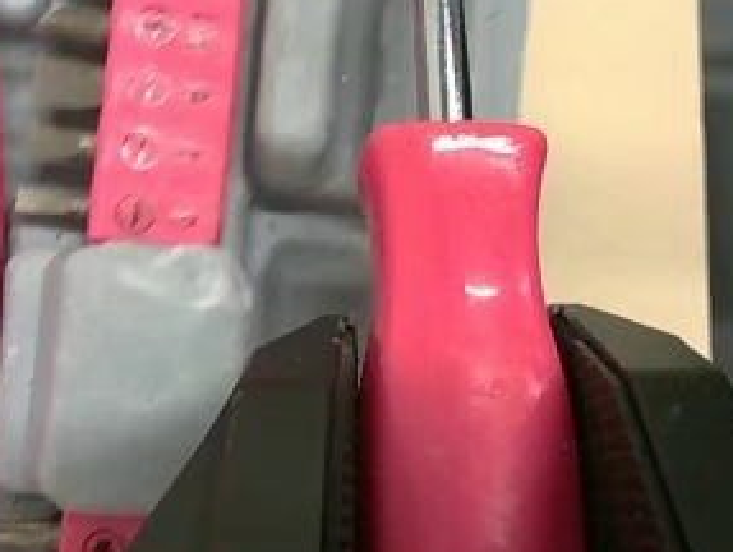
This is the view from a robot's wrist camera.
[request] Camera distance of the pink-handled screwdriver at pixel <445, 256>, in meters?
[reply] about 0.087 meters
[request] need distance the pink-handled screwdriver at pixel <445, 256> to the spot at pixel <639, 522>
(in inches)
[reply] about 1.1 inches
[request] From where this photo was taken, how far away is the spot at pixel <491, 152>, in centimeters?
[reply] about 9.0 centimeters
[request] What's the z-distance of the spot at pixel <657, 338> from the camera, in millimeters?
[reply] about 85 millimeters
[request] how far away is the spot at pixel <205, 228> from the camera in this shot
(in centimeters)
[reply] about 12.0 centimeters
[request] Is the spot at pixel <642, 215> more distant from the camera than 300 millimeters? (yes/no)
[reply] no
